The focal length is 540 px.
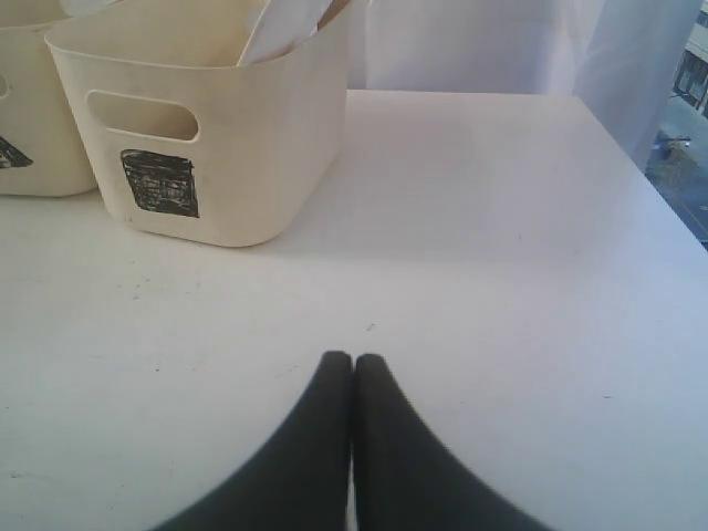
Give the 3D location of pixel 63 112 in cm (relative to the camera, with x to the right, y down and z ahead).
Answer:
(-21.0, -9.5, 40.0)

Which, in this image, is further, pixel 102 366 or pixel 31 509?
pixel 102 366

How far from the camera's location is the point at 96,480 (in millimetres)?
255

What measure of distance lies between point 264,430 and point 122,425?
0.240 feet

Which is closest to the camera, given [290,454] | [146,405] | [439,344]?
[290,454]

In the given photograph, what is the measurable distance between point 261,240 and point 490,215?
0.620 feet

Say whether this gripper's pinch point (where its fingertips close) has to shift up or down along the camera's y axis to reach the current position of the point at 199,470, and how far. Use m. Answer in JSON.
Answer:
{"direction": "down", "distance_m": 0.075}

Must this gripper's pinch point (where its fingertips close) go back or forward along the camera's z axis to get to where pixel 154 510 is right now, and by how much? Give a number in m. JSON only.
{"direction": "forward", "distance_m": 0.122}

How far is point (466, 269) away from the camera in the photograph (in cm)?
39.0

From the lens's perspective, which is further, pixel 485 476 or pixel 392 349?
pixel 392 349

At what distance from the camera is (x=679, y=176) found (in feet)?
7.007

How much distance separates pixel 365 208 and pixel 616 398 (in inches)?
9.42

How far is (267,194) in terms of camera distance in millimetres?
382

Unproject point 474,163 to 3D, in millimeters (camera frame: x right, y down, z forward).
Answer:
(118, -78, 532)

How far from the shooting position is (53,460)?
263 millimetres

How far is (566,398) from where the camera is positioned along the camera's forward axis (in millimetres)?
293

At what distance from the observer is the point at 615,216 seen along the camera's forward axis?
1.485ft

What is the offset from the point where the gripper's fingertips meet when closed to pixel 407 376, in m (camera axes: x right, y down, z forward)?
(0.031, 0.043, 0.186)

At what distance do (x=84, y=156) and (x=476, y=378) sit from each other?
34.5cm

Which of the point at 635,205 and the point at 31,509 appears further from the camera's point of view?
the point at 635,205

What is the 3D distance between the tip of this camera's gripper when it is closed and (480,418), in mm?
185

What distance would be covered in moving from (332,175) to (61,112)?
225 millimetres

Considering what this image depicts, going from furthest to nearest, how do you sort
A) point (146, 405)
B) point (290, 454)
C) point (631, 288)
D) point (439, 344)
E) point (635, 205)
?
point (635, 205)
point (631, 288)
point (439, 344)
point (146, 405)
point (290, 454)

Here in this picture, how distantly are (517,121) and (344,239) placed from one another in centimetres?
30.7

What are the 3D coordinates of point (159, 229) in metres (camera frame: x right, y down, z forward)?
(-0.144, -0.010, 0.410)

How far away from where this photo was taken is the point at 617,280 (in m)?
0.380

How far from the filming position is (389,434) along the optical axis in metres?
0.083
